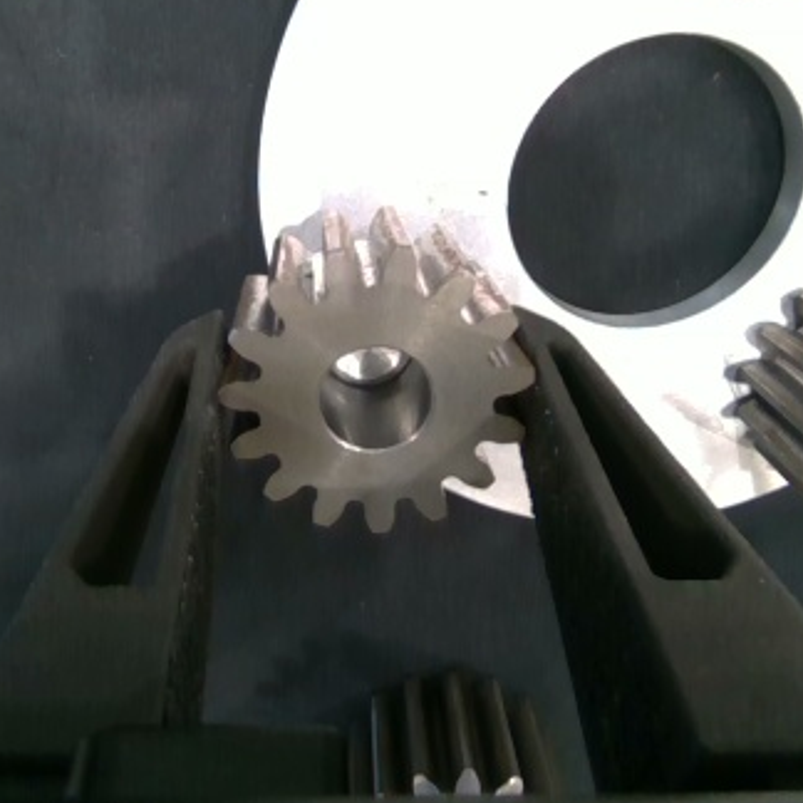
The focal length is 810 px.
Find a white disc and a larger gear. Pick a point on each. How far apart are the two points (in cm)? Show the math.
White disc: pixel (452, 18), depth ≈ 12.7 cm
Larger gear: pixel (372, 323), depth ≈ 10.5 cm
Offset across the image ≈ 5.2 cm
Depth offset = 12.7 - 10.5 = 2.2 cm
Straight-line distance = √(offset across the image² + depth offset²) = √(5.2² + 2.2²) = 5.6 cm
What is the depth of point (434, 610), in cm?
18.3
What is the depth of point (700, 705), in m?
0.06
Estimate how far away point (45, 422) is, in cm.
16.9
